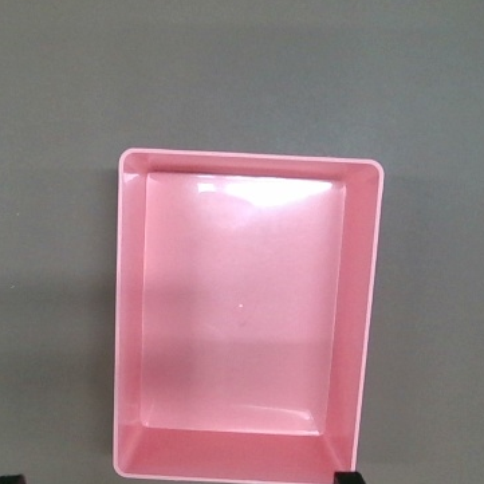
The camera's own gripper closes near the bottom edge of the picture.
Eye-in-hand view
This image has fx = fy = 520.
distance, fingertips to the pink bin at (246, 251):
0.43 m
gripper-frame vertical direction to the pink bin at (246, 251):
up
